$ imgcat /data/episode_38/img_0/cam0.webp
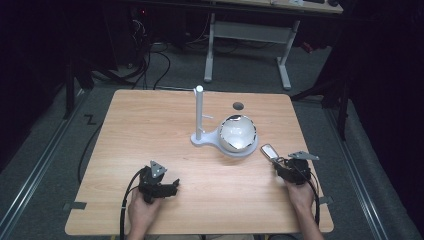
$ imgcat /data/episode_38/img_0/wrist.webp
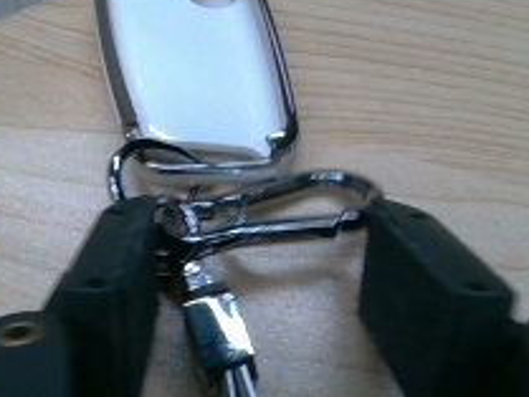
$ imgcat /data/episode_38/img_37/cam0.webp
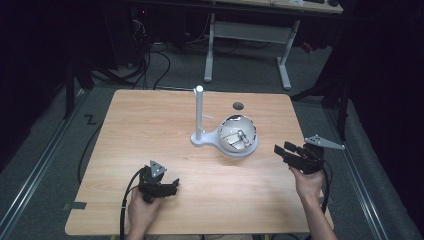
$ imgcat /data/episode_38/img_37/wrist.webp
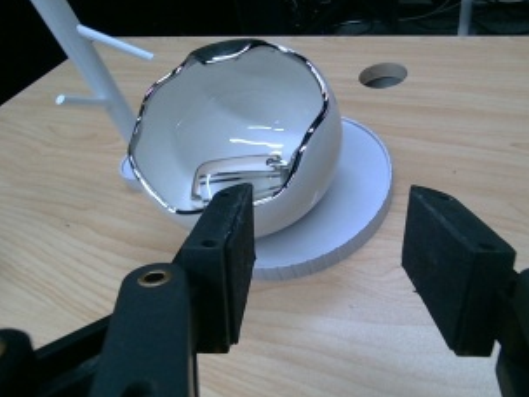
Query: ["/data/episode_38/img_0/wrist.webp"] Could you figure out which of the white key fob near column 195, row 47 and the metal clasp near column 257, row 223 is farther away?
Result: white key fob
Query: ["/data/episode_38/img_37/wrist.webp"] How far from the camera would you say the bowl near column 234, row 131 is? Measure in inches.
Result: 11.9
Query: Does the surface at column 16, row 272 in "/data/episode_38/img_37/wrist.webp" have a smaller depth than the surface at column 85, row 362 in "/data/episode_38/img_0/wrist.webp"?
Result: No.
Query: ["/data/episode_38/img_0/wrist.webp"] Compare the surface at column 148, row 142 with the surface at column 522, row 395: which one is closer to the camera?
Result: surface at column 522, row 395
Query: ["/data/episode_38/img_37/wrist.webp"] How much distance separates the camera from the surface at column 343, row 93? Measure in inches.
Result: 15.0
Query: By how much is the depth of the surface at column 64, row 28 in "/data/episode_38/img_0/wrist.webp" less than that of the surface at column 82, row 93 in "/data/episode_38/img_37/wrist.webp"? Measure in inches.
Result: 16.4
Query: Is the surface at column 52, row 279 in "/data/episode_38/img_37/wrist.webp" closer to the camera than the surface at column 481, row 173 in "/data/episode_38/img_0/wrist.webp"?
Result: No.
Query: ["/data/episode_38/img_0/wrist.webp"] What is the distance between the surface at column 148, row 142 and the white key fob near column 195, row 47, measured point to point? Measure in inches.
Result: 1.1
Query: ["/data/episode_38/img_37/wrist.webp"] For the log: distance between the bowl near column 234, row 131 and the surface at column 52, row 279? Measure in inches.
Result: 7.4
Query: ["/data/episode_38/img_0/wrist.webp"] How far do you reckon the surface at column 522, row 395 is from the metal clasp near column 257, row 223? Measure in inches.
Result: 2.2
